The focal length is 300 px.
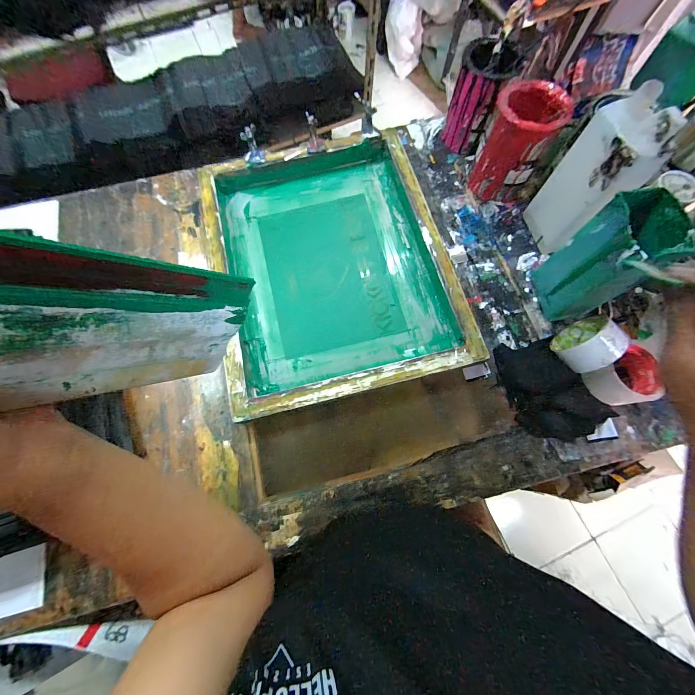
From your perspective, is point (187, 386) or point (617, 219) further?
point (187, 386)

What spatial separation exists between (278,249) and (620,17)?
6.459ft

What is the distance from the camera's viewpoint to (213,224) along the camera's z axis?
0.547 metres

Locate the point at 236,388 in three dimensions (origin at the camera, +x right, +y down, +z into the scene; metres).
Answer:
(-0.168, 0.062, 0.455)

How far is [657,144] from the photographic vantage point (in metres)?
0.355

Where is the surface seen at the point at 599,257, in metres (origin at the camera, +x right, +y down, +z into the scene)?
(0.320, -0.115, 0.382)

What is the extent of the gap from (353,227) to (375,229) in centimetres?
4.4

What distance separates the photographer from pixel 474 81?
532 mm

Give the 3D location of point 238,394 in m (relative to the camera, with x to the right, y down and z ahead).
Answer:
(-0.164, 0.070, 0.451)

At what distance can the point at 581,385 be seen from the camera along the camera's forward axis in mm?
463

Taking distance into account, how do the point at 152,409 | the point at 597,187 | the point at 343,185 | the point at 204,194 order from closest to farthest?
1. the point at 597,187
2. the point at 152,409
3. the point at 204,194
4. the point at 343,185

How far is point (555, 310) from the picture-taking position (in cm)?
47.4

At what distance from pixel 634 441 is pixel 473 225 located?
443 millimetres

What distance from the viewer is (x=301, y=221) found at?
1.997ft

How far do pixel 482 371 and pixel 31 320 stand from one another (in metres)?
0.515

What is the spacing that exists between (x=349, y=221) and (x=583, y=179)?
0.377m

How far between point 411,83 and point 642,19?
115.3 centimetres

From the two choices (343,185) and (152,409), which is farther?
(343,185)

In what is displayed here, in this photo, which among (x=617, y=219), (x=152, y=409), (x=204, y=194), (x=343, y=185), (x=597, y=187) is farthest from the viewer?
(x=343, y=185)

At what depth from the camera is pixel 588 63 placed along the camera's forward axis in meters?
0.472

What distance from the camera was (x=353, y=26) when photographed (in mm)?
1988

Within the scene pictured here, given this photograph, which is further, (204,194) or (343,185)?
(343,185)

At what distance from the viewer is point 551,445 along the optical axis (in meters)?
0.456
